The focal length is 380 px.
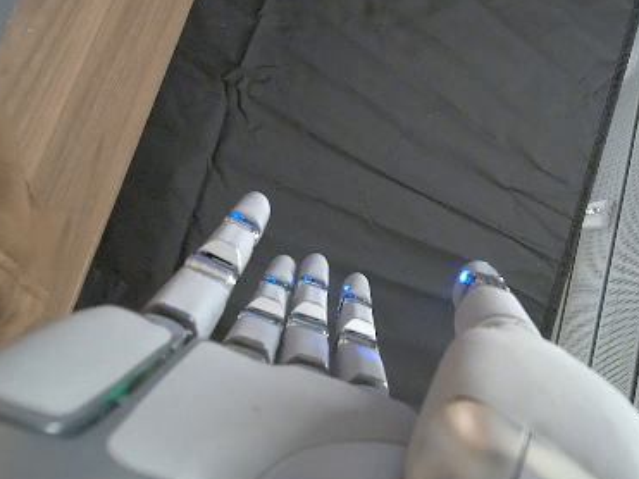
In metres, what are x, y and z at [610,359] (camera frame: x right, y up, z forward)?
(1.146, -0.433, 1.315)

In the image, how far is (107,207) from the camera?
0.493 m

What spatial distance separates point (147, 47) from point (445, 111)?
546 mm

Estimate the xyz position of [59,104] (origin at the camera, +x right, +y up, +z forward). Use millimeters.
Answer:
(-199, 96, 346)

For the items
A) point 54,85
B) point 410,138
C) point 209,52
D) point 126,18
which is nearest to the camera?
point 54,85

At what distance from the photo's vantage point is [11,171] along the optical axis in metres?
0.211

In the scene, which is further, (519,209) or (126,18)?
(519,209)

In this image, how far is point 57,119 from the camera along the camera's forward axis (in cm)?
35.0

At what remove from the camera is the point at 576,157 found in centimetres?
83.2

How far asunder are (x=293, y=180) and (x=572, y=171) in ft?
2.148

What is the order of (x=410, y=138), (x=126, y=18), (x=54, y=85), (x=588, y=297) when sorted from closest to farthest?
1. (x=54, y=85)
2. (x=126, y=18)
3. (x=410, y=138)
4. (x=588, y=297)

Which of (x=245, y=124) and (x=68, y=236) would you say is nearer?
(x=68, y=236)

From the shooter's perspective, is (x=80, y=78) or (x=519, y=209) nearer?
(x=80, y=78)

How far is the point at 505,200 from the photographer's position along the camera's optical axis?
79.0 cm

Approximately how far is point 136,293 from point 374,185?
41.8 cm

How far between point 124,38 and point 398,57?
50.8cm

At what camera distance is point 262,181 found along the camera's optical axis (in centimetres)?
65.3

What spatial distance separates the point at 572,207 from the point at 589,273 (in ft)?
3.182

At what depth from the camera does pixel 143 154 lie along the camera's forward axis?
598mm

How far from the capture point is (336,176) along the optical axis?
0.695 m

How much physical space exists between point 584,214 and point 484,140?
0.310 m

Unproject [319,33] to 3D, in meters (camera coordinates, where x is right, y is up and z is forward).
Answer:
(0.007, 0.333, 0.711)

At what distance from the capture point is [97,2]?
13.98 inches
